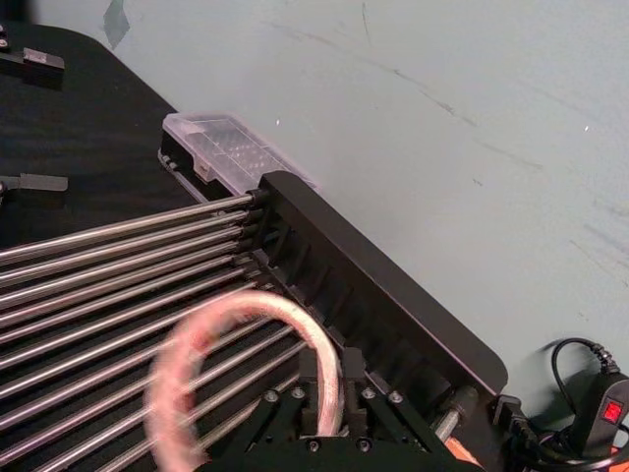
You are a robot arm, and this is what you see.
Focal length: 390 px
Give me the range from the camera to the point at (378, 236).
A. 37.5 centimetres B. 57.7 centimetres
A
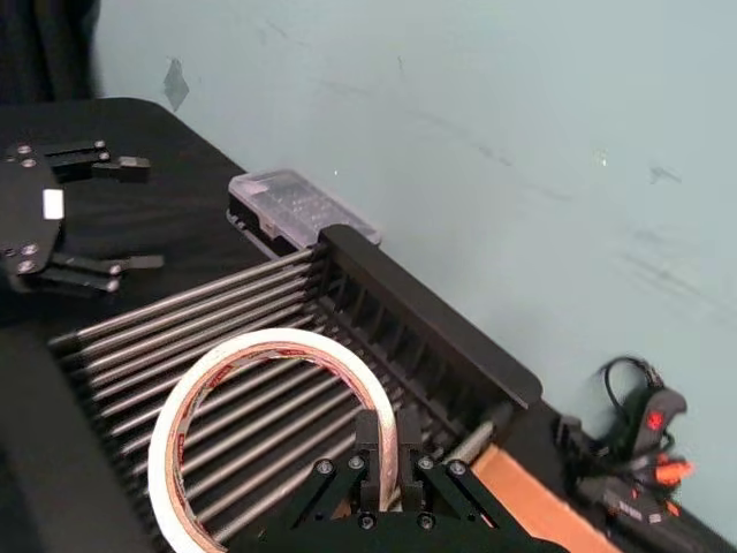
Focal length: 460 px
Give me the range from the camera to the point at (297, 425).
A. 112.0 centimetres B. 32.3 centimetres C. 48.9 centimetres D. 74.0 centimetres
B
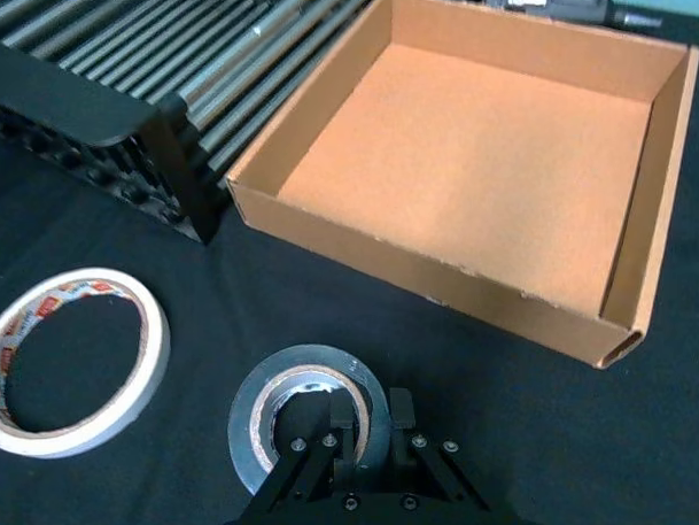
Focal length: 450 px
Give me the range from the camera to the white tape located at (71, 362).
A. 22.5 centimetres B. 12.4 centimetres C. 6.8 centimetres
A
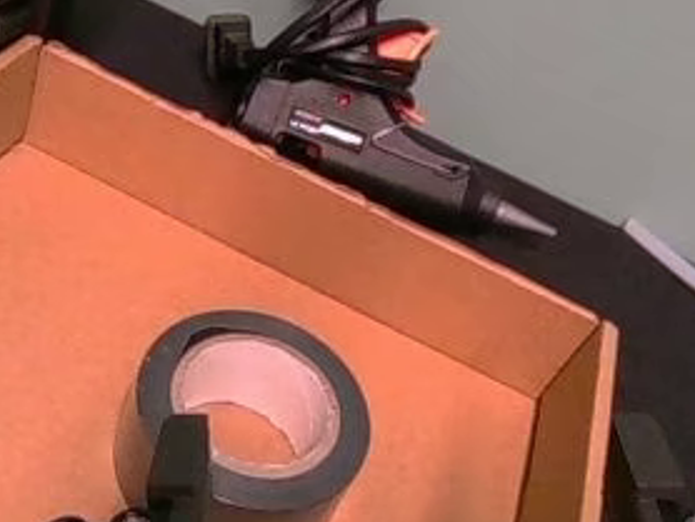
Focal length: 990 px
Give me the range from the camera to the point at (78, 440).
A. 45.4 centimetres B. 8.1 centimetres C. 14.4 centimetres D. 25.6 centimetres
D
